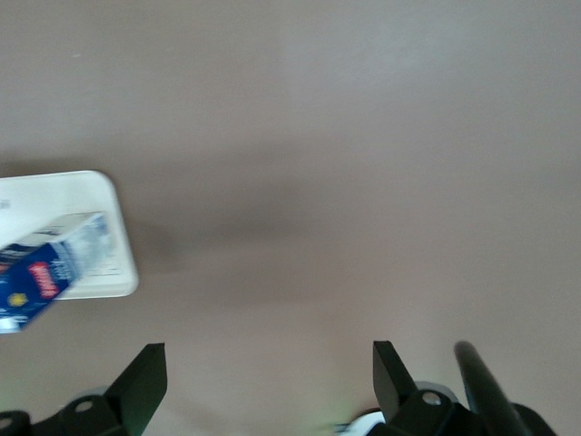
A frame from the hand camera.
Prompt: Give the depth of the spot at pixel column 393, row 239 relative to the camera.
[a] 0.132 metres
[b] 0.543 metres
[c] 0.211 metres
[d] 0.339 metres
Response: b

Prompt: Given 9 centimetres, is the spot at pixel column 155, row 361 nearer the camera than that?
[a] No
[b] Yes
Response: a

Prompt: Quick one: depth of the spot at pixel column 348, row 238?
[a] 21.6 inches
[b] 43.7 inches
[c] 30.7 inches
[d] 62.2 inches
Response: a

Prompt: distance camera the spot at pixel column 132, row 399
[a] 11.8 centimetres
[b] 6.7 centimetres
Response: a

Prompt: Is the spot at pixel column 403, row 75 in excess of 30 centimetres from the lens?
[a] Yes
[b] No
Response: a

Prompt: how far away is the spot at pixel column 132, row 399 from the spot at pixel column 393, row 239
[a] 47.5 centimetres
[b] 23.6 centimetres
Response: a

